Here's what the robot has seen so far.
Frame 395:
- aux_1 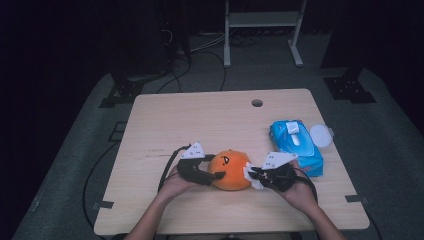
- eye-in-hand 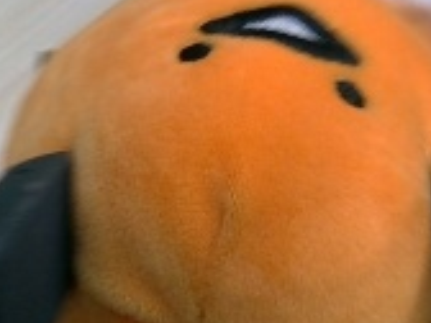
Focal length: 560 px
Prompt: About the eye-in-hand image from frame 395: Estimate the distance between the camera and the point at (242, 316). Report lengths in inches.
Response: 3.0

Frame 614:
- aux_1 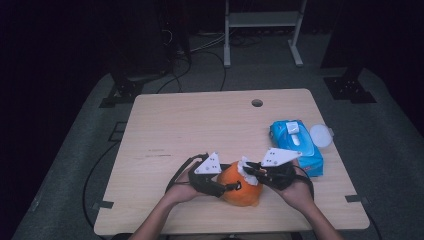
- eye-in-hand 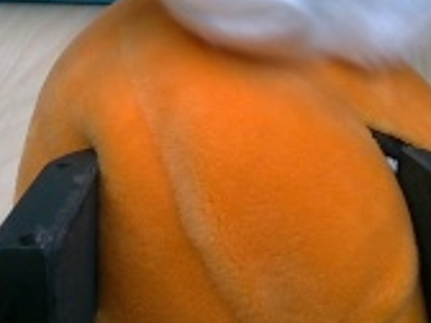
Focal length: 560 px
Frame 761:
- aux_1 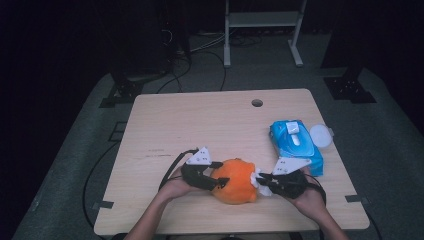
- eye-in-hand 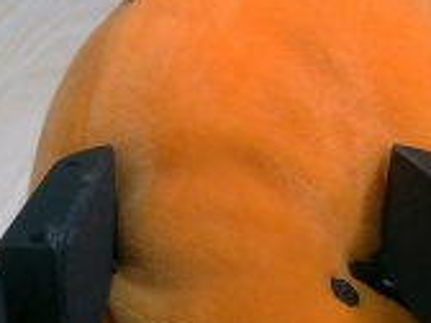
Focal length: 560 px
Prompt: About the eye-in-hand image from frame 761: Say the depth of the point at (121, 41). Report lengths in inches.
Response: 3.8

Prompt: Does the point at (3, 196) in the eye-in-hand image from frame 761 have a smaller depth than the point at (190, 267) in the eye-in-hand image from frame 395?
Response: no

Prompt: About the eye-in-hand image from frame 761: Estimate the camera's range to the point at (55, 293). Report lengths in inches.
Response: 2.6

